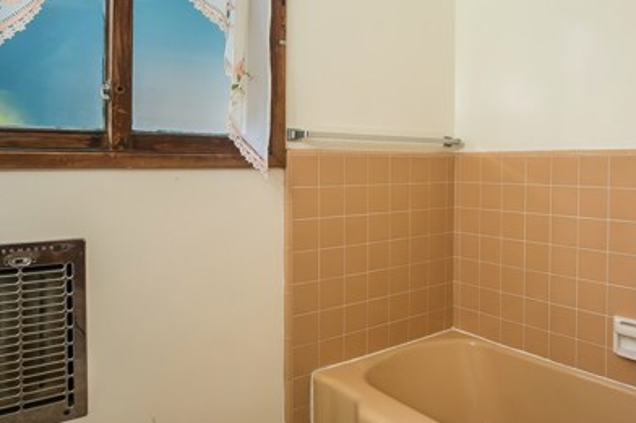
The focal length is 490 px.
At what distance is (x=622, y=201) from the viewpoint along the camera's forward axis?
1.60 metres

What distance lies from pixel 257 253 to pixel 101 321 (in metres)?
0.50

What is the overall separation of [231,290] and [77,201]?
54 centimetres

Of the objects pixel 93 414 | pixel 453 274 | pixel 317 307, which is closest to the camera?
pixel 93 414

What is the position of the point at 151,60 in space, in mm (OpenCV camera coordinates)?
(-505, -466, 1538)

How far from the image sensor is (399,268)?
2.06 metres

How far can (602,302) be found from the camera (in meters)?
1.69

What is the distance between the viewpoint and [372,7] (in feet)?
6.23

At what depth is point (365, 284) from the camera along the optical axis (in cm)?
197

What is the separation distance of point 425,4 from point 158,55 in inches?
45.6

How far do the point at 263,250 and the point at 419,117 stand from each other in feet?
2.90

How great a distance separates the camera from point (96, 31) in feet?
4.73

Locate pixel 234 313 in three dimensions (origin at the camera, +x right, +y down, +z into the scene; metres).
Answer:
(-0.27, 0.33, 1.70)

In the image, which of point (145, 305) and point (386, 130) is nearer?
point (145, 305)

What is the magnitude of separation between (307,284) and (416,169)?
67 centimetres

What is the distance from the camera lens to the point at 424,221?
211cm

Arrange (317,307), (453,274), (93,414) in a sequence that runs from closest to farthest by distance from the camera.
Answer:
(93,414) → (317,307) → (453,274)

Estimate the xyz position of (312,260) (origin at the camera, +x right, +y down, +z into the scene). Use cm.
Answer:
(-1, 17, 182)

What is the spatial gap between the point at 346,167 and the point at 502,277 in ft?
2.67

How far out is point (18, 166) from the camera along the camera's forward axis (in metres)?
1.34

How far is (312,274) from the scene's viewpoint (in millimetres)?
1830

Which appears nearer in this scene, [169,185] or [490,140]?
[169,185]
